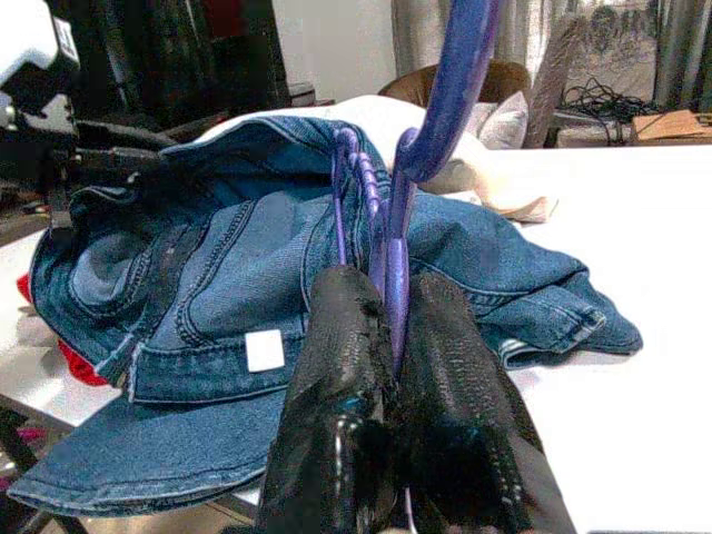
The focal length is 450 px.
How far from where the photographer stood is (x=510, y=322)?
0.290 meters

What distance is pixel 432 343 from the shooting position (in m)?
0.068

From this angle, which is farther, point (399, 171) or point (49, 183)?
point (49, 183)

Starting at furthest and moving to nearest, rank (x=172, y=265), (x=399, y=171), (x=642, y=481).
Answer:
(x=172, y=265) → (x=642, y=481) → (x=399, y=171)

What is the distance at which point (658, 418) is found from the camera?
0.794 ft

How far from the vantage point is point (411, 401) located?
64mm

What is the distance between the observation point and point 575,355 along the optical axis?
0.291 meters

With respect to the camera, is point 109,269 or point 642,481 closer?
point 642,481

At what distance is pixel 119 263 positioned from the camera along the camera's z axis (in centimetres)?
32.2

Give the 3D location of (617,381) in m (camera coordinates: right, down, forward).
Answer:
(0.156, 0.070, 0.267)

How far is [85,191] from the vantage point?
296 mm

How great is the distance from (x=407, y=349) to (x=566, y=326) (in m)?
0.242

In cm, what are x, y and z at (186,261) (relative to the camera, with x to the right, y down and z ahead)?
(-11.8, -0.1, 31.3)

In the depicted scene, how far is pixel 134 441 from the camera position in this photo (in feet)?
0.889

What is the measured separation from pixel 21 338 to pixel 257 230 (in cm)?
30.7

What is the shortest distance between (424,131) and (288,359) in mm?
243

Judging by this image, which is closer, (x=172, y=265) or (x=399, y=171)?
(x=399, y=171)

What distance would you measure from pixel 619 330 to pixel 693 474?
9.4cm

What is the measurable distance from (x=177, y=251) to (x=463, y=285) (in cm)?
19.8

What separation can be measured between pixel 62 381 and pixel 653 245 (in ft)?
1.708

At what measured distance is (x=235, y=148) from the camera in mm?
291

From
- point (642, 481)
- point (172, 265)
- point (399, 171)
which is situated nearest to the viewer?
point (399, 171)

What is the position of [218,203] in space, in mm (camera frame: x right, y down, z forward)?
(-100, -44, 329)
